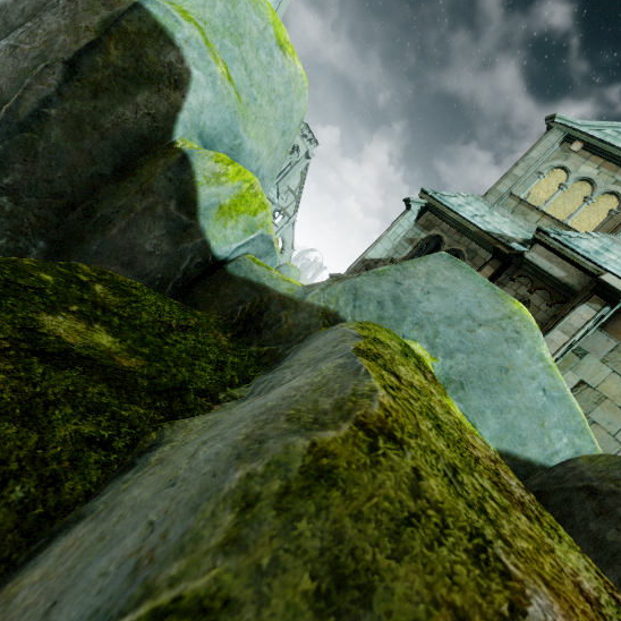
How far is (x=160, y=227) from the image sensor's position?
8.46ft

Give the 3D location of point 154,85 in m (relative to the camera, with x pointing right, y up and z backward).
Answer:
(-1.09, 1.58, -2.62)

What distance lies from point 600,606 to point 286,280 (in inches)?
95.6

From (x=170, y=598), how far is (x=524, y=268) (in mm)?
11739

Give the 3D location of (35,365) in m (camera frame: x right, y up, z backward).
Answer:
(-0.78, -0.16, -1.04)

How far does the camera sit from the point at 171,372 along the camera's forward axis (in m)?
1.53

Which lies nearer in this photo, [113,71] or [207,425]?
[207,425]

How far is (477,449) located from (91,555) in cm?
87

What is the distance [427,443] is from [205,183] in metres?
2.53

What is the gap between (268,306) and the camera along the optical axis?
8.62 feet

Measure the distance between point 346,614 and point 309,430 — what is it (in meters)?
0.29

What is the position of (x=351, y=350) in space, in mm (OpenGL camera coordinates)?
(131, -129, -1139)

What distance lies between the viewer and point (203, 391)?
1577 millimetres

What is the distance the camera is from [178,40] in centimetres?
264

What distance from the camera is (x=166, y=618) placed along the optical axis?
0.41 metres

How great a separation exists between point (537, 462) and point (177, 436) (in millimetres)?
2106

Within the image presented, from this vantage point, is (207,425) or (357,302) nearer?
(207,425)

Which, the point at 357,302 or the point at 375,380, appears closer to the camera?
the point at 375,380

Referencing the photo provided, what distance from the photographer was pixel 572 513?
1.40m

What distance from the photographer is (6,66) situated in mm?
2369

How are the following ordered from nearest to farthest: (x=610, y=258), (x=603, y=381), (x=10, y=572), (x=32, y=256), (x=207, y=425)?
(x=10, y=572), (x=207, y=425), (x=32, y=256), (x=603, y=381), (x=610, y=258)

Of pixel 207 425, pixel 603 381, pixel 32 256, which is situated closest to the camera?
pixel 207 425

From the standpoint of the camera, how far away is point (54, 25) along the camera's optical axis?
2.38m
